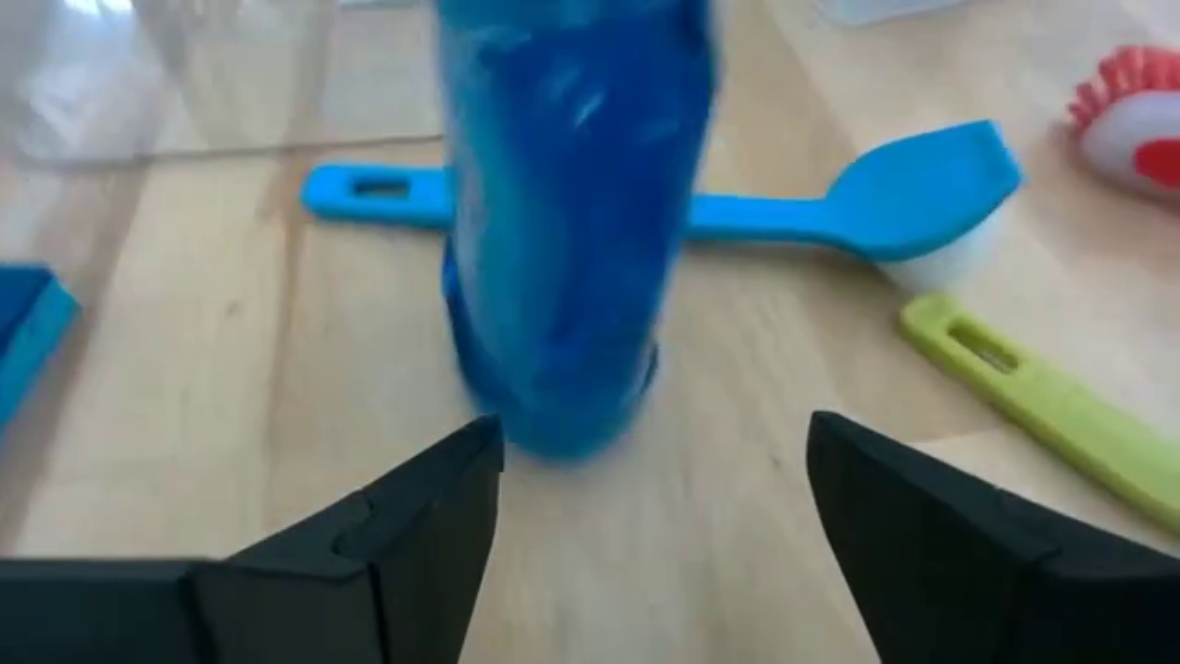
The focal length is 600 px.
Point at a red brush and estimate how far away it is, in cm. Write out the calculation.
Location: (1125, 111)
Opposite edges: (1124, 47), (1124, 185)
Apparent size = 185 - 47 = 138 px
Real size ≈ 4.9 cm
Distance from the camera = focal length × real size / apparent size = 600 × 4.9 / 138 = 21.3 cm
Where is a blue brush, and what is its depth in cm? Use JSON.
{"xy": [908, 203], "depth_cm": 17.1}
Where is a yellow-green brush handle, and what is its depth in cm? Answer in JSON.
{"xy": [1103, 441], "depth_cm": 15.2}
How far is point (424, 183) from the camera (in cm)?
18.9
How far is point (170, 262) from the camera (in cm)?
17.5
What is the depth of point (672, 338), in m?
0.17
